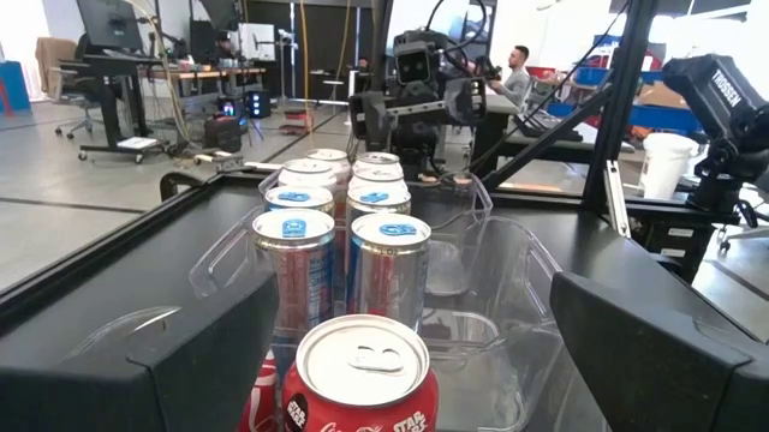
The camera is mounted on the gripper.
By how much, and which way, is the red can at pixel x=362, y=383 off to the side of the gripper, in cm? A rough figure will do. left by 2 cm
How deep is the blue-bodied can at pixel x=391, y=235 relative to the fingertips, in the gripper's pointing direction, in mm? 128 mm
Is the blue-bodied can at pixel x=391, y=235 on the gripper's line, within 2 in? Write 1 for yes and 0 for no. 1
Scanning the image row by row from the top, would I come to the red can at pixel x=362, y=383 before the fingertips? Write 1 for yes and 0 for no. 0
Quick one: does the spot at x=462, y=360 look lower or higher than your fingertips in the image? lower
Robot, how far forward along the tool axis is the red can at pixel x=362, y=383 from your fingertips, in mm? 18 mm
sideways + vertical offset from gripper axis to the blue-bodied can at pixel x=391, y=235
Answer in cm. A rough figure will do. left by 1 cm / down by 4 cm
